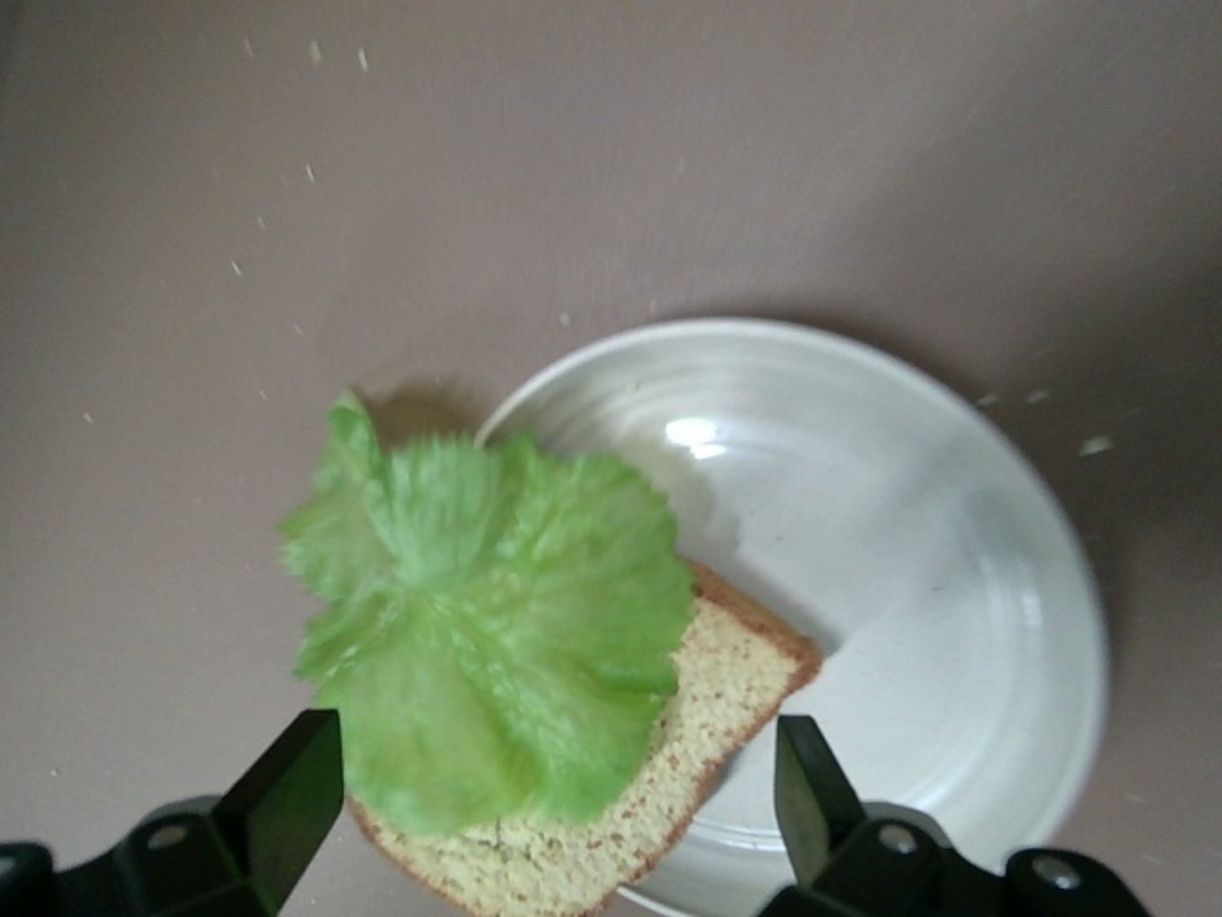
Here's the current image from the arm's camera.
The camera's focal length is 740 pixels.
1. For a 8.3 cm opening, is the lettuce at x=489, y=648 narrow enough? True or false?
false
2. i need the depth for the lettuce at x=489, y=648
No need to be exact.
About 21 cm.
